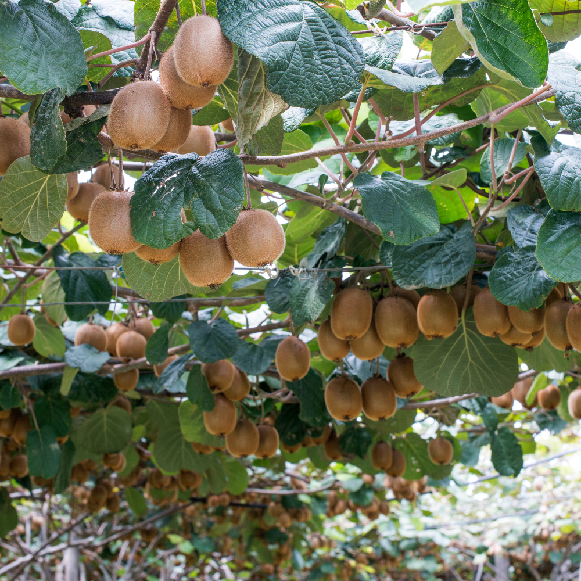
range to the green leaf located at <187, 191>: 0.748 m
the kiwi fruit located at <203, 52> width: 0.052 m
the green leaf located at <187, 191> width, estimated: 0.110 m
the kiwi fruit located at <203, 52> z distance from camera: 0.691 m
